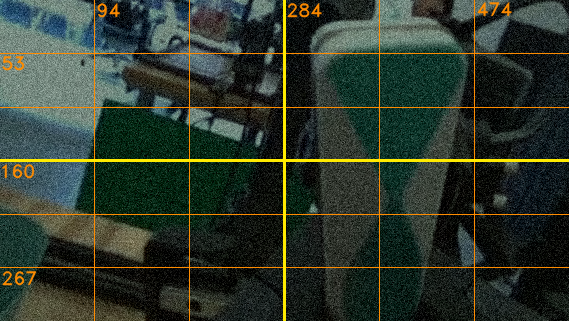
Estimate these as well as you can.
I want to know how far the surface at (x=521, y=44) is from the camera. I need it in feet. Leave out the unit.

13.8

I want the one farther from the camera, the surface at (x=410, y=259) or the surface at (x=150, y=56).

surface at (x=150, y=56)

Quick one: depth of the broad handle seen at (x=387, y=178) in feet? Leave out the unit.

0.2

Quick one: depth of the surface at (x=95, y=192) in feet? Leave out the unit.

6.1

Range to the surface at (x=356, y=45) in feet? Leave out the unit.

0.2

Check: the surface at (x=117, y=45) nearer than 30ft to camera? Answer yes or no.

Yes

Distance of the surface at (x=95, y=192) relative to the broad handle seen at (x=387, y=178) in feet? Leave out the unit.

6.3

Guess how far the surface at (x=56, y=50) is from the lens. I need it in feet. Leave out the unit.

13.3

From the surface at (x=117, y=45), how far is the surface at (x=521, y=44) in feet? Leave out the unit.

11.1

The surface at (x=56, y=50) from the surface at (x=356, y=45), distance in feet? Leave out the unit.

14.7

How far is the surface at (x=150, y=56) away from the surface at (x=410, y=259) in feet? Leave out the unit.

6.8

